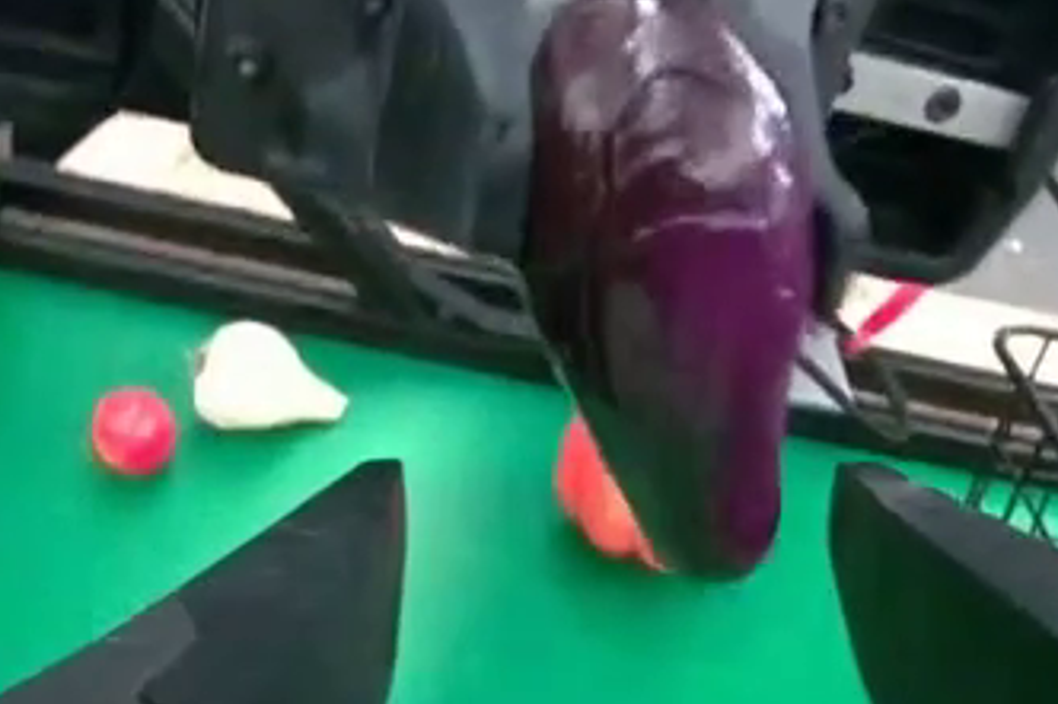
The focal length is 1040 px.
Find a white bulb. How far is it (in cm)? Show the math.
Pixel: (256, 390)
Endpoints: (269, 326), (269, 428)
Size in the image = 428 − 326 = 102 px
True size ≈ 4.2 cm
Depth = focal length × true size / size in the image = 1040 × 4.2 / 102 = 42.8 cm
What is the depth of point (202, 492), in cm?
40.3
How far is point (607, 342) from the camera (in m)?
0.08
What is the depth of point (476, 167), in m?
0.09
